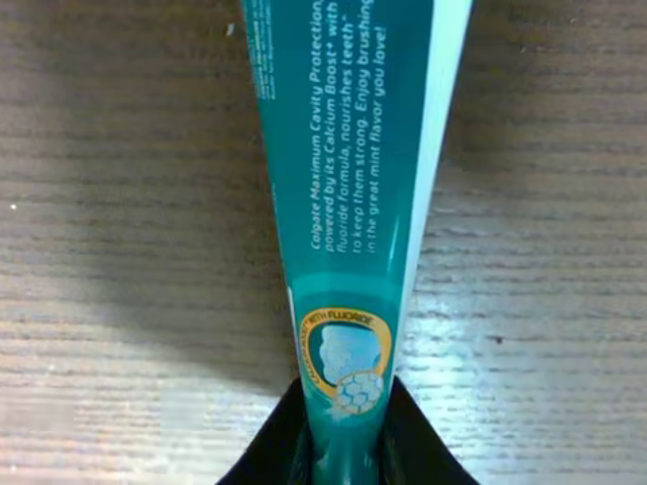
Q1. Judging from the image, how far is the point at (x=496, y=328) from the teal toothpaste tube at (x=353, y=160) in centimeters?
A1. The 3D distance between the point at (x=496, y=328) and the teal toothpaste tube at (x=353, y=160) comes to 5.6 centimetres.

Q2. The point at (x=496, y=328): less than 5.5 centimetres from camera? Answer yes or no.
A2. No

Q3. I need to know: is the point at (x=37, y=346) over 4 centimetres from the camera? Answer yes or no.
A3. Yes

